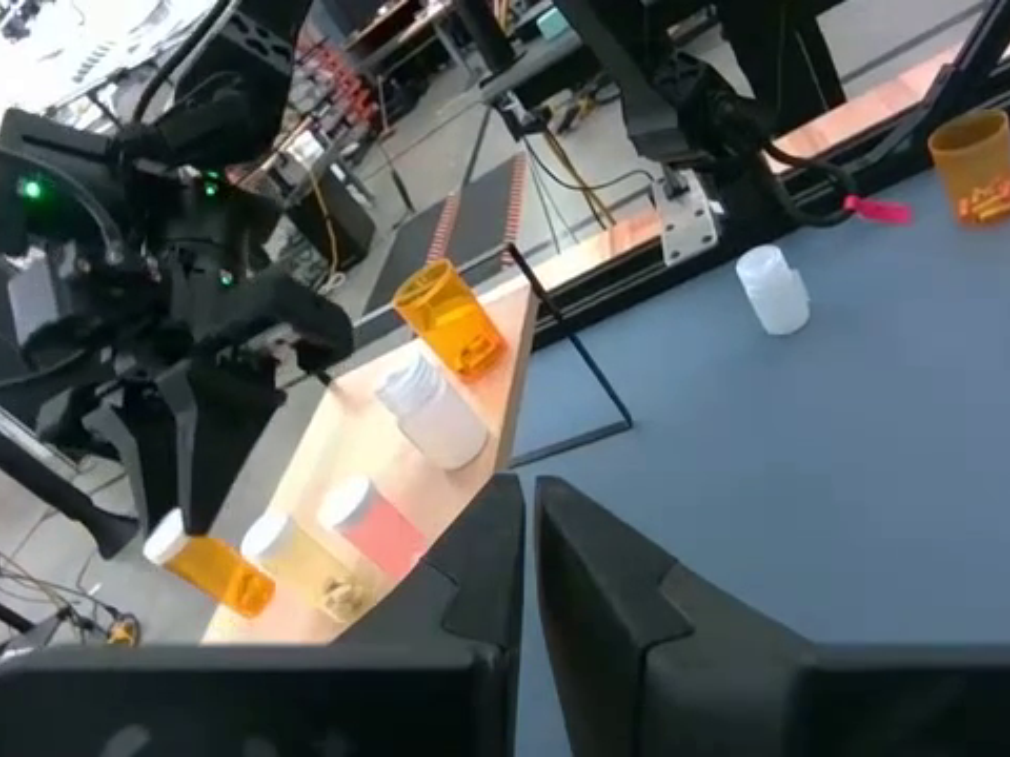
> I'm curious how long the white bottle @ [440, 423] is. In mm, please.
59 millimeters
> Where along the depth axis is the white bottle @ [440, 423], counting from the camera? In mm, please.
345 millimeters
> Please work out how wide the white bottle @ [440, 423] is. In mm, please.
33 millimeters
